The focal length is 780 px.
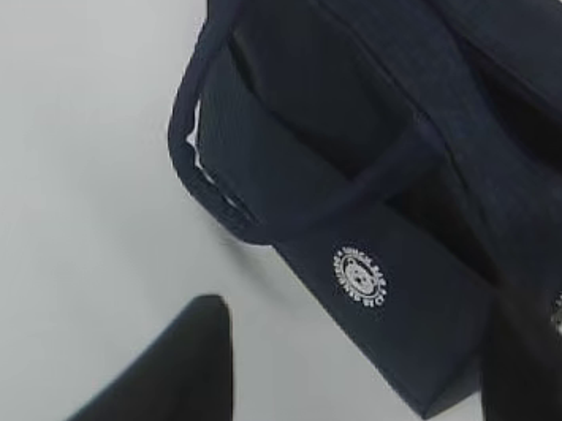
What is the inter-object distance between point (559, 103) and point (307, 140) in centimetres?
11.8

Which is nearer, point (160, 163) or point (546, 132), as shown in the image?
point (546, 132)

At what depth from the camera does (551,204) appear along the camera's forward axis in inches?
12.06

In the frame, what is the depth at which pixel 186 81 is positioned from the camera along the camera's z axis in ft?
1.162

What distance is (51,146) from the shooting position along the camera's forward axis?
523 mm

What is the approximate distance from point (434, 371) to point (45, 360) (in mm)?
214

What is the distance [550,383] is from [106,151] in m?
0.459

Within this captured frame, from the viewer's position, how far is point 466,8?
1.136ft

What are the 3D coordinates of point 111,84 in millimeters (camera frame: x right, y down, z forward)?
(-118, -88, 550)

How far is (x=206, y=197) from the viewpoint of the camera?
38.0 cm

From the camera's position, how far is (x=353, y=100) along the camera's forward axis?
0.334 meters

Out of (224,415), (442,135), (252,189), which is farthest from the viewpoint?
(252,189)

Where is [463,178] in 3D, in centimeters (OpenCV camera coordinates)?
(7.1, -1.2, 29.8)

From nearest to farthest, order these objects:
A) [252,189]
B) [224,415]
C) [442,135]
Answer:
1. [224,415]
2. [442,135]
3. [252,189]

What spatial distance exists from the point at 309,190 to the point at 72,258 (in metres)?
0.173

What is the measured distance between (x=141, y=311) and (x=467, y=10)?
0.833 feet

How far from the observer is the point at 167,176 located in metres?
0.513

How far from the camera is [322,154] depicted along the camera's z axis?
0.370 metres

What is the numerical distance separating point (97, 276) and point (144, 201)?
2.18 inches

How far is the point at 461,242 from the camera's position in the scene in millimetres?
324

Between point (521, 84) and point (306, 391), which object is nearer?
point (521, 84)

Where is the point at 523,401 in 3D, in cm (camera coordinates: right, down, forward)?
(3.1, 2.4, 10.0)
